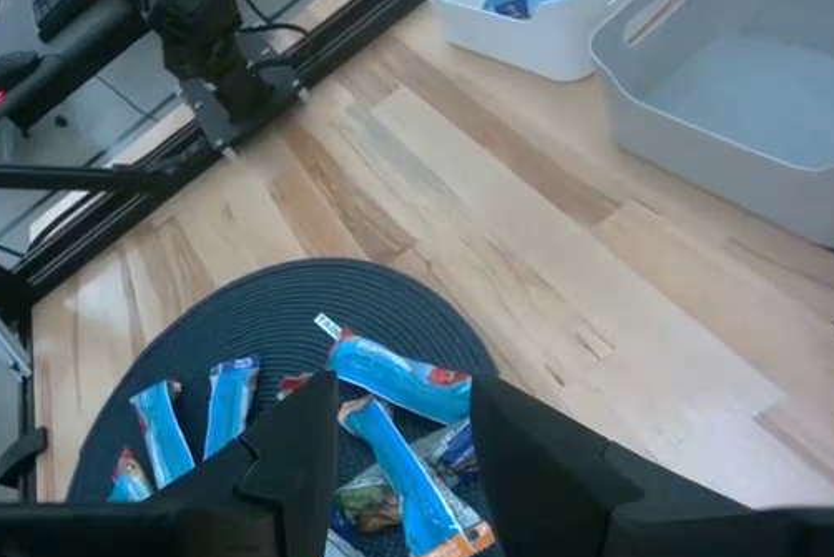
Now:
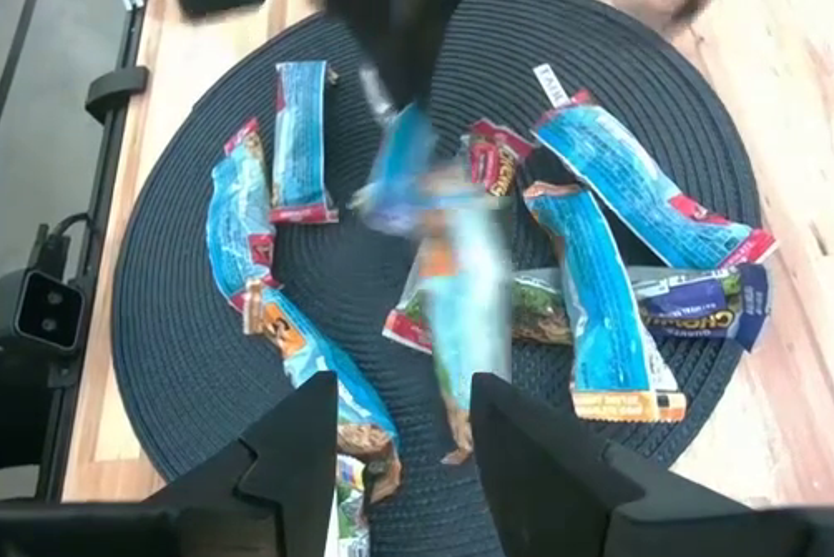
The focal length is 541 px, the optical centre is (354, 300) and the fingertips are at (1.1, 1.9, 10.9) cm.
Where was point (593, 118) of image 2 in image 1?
[355, 346]
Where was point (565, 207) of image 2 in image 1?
[362, 418]
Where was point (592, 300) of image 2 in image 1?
[398, 482]
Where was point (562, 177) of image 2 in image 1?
[356, 392]
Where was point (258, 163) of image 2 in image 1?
[140, 481]
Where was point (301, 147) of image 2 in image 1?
[170, 451]
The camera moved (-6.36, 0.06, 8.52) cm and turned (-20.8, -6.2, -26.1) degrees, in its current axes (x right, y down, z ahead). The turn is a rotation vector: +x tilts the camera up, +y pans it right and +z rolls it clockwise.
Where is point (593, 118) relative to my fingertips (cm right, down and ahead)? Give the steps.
Match in image 1: (355, 346)
Lens distortion: small
Corrected for the turn = (355, 346) rotated by (20.8, 6.2, 26.1) degrees = (438, 161)
Shift in x = 438 - 593 = -155 px
Pixels from centre = 438 - 354 = 84 px
Depth = (focal length * move right - pixels from centre * move ahead) / shift = (541 * (-6.36) - 84 * 8.52) / (-155) = (-3440.76 - 715.68) / (-155) = -4156.44 / (-155) = 26.8 cm
Right of the camera: about 12.0 cm
Down from the camera: about -9.1 cm
From the fingertips = (right, down, depth) - fingertips = (12.0, -9.1, 26.8) - (1.1, 1.9, 10.9) = (10.9, -11.0, 15.9) cm
Is that point where the fingertips would close? no
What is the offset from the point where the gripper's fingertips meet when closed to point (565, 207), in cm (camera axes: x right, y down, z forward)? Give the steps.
Match in image 1: (362, 418)
Lens distortion: small
Corrected for the turn = (362, 418) rotated by (20.8, 6.2, 26.1) degrees = (411, 231)
Shift in x = 411 - 565 = -154 px
Pixels from centre = 411 - 354 = 57 px
Depth = (focal length * move right - pixels from centre * move ahead) / shift = (541 * (-6.36) - 57 * 8.52) / (-154) = (-3440.76 - 485.64) / (-154) = -3926.4 / (-154) = 25.5 cm
Right of the camera = (x - centre x) * depth / focal length = (565 - 354) * 25.5 / 541 = 9.9 cm
Down from the camera = (y - centre y) * depth / focal length = (207 - 300) * 25.5 / 541 = -4.4 cm
From the fingertips = (right, down, depth) - fingertips = (9.9, -4.4, 25.5) - (1.1, 1.9, 10.9) = (8.8, -6.3, 14.6) cm
Is that point where the fingertips would close? no
